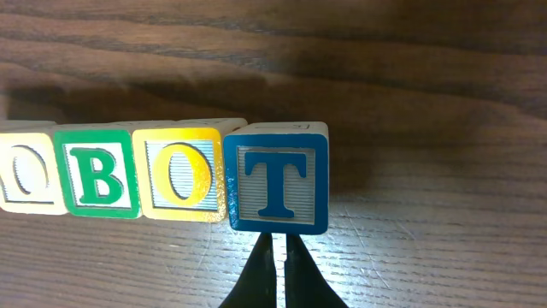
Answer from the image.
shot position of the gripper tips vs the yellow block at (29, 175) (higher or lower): lower
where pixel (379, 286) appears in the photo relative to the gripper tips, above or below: below
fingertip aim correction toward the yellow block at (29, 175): left 8.6 cm / up 2.3 cm
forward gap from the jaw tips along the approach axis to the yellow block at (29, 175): 1.3 cm
